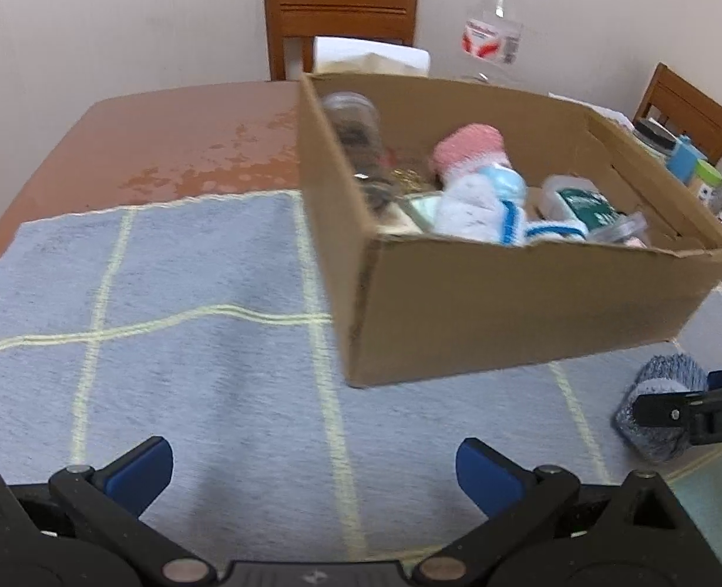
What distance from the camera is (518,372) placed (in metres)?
0.263

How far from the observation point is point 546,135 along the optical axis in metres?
0.392

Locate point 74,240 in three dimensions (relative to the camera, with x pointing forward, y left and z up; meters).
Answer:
(0.307, 0.236, 0.050)

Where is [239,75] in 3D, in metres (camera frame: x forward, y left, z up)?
(1.051, 0.309, 0.598)

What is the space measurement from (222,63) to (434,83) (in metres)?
0.910

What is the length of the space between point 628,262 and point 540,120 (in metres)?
0.238

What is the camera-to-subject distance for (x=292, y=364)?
0.248 meters

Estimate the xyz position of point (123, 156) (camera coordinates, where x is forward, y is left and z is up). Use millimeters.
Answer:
(420, 259, 160)

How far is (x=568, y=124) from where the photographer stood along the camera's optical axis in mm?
386

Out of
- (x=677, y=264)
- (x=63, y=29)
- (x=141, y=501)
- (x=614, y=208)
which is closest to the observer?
(x=141, y=501)

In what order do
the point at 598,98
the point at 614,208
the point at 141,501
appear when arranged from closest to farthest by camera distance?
the point at 141,501, the point at 614,208, the point at 598,98

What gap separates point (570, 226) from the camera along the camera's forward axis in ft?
1.025

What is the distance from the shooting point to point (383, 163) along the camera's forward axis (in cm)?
29.2

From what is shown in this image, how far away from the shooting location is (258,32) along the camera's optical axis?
3.203 feet

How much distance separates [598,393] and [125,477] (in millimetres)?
278

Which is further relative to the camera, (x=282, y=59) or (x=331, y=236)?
(x=282, y=59)

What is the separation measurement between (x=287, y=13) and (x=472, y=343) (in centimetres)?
100.0

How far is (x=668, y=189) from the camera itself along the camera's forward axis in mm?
298

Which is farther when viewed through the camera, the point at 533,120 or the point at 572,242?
the point at 533,120

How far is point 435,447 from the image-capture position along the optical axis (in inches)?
8.70

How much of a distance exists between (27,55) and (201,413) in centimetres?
125.6

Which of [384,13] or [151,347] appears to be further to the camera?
[384,13]

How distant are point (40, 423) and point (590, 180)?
50.2cm
